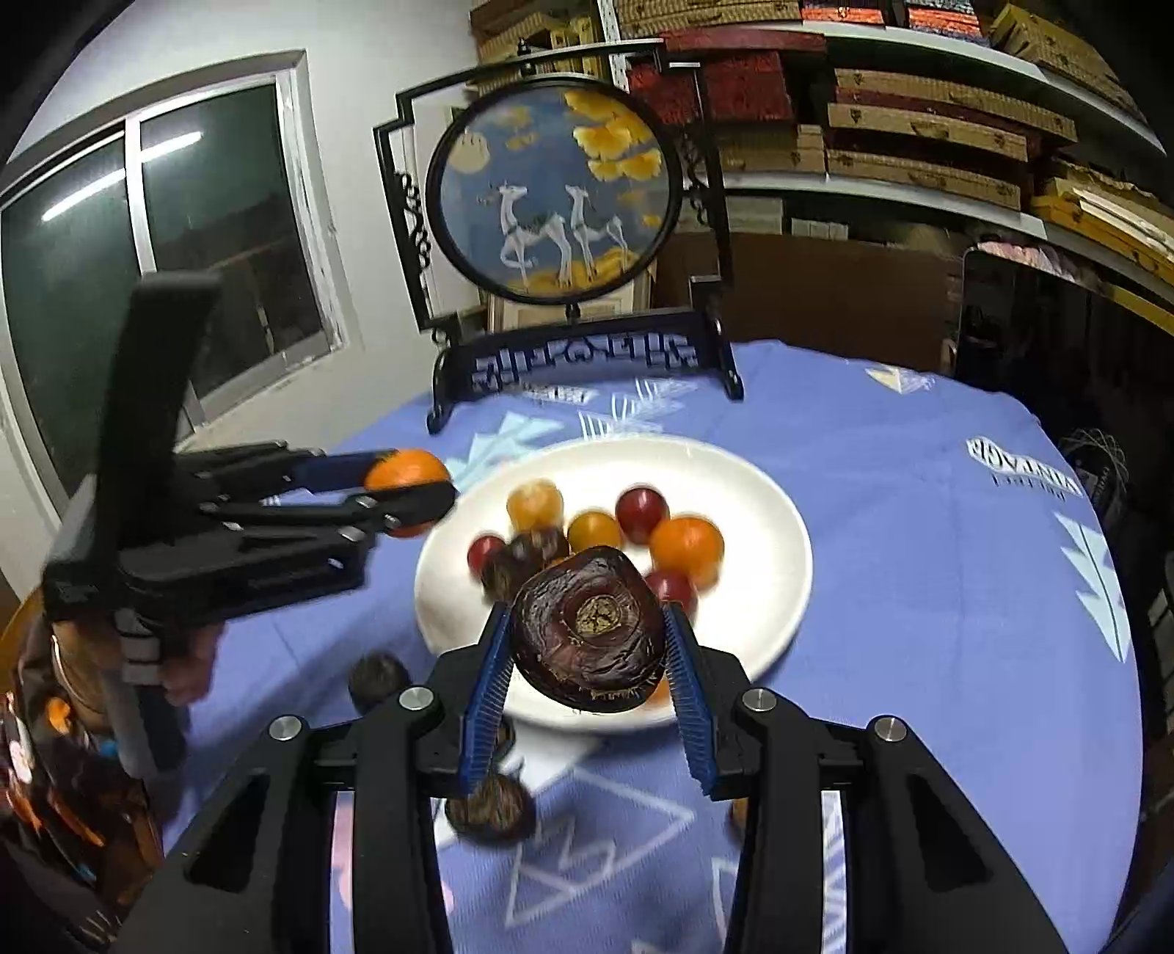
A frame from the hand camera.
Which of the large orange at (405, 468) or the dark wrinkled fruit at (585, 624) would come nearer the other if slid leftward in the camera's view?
the dark wrinkled fruit
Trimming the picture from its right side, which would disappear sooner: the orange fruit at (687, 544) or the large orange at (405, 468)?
the orange fruit
